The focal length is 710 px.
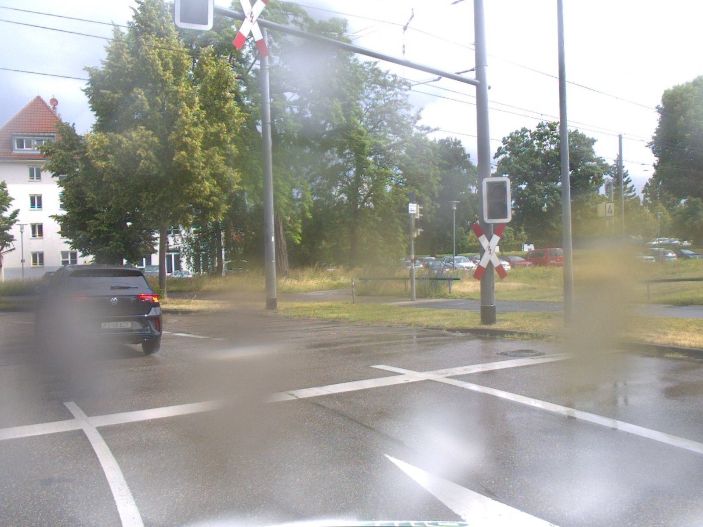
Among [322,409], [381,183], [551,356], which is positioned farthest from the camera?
[381,183]

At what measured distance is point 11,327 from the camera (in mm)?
10522

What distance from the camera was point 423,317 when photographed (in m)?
18.6

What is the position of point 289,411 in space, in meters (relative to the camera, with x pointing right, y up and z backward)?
(-0.64, -1.46, -7.38)

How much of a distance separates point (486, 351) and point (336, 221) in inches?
1302

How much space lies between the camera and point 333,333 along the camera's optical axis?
15.6 m

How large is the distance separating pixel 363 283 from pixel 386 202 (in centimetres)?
1161

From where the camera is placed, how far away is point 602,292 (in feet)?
90.7

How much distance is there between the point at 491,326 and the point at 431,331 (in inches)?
64.0

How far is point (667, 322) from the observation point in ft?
47.6

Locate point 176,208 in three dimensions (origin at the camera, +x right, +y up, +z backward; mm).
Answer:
(-6374, 1923, -26071)

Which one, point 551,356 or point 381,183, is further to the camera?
point 381,183

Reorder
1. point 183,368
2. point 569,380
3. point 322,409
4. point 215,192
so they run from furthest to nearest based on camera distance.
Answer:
point 215,192, point 183,368, point 569,380, point 322,409

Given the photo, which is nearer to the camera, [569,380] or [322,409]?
[322,409]

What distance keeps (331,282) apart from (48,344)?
79.3 ft

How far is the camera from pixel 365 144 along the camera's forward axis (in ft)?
128

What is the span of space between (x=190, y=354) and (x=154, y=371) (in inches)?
24.2

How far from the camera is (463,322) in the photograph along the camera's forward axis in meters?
16.8

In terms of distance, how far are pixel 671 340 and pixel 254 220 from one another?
3680 centimetres

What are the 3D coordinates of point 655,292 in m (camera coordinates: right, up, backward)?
(11.32, -1.04, -26.02)

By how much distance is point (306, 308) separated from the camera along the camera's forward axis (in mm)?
23163

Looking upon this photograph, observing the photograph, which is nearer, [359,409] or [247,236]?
[359,409]

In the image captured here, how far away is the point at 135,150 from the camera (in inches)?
968
